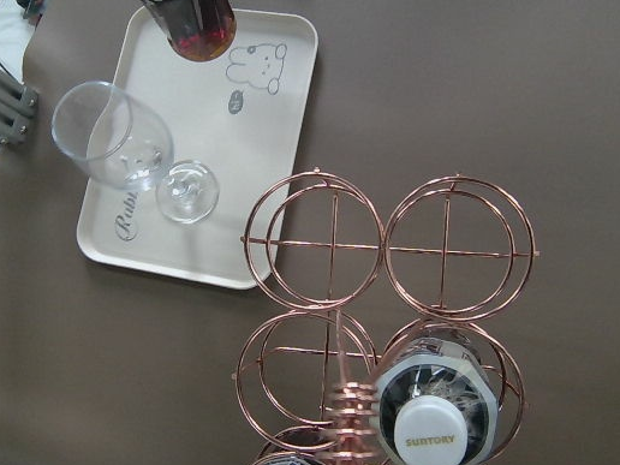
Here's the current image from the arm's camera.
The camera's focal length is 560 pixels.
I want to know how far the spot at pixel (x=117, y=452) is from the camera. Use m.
roughly 0.557 m
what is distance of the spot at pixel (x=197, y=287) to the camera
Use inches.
roughly 22.8 in
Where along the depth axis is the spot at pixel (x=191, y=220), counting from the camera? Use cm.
roughly 59.0 cm
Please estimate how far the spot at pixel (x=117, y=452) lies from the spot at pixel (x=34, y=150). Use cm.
roughly 34.6 cm
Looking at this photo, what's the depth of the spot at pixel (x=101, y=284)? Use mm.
roughly 594 mm
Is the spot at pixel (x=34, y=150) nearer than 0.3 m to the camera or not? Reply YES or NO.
NO
